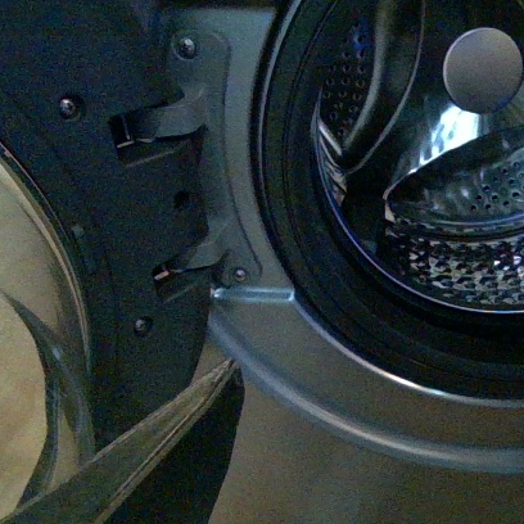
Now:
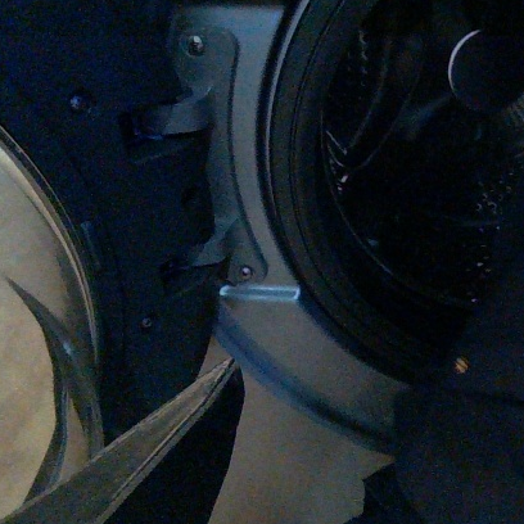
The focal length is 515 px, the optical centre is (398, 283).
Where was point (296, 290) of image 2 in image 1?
[290, 292]
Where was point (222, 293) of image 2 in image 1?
[216, 295]
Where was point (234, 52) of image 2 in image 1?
[226, 53]
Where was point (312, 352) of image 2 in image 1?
[308, 354]
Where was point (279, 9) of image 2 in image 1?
[271, 10]
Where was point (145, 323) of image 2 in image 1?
[139, 326]
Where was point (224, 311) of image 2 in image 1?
[218, 314]
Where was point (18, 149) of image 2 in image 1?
[6, 153]
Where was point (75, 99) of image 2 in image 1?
[64, 103]
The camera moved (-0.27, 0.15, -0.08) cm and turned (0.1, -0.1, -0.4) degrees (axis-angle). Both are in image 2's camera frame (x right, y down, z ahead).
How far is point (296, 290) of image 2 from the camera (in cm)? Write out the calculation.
In image 1: (290, 292)
Lens distortion: small
Without the rotation = (290, 292) rotated by (-0.1, 0.1, 0.4) degrees = (291, 292)
Disparity in x = 291 − 296 = -5 px, too small to triangulate
Depth by eye ≈ 36.9 cm
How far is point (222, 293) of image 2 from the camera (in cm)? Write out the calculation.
In image 1: (216, 295)
Lens distortion: small
Without the rotation = (216, 295) rotated by (-0.1, 0.1, 0.4) degrees = (217, 295)
Disparity in x = 217 − 222 = -5 px, too small to triangulate
Depth by eye ≈ 36.6 cm
